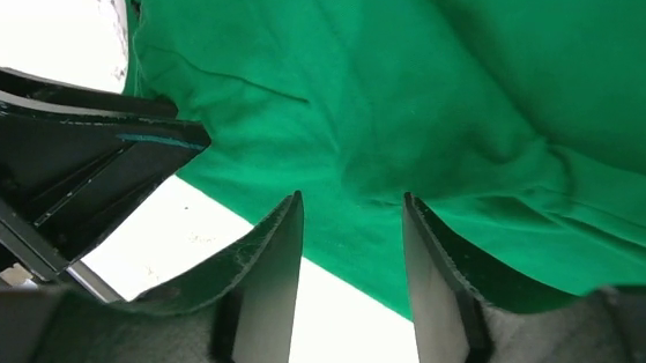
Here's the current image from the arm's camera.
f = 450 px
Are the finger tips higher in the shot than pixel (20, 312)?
Yes.

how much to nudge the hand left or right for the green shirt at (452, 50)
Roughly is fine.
Something like 3 centimeters to the right.

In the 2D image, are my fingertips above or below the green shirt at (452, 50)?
In the 2D image, the fingertips are below the green shirt at (452, 50).

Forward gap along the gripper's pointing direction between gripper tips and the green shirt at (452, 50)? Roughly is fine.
Looks like 4 centimeters.

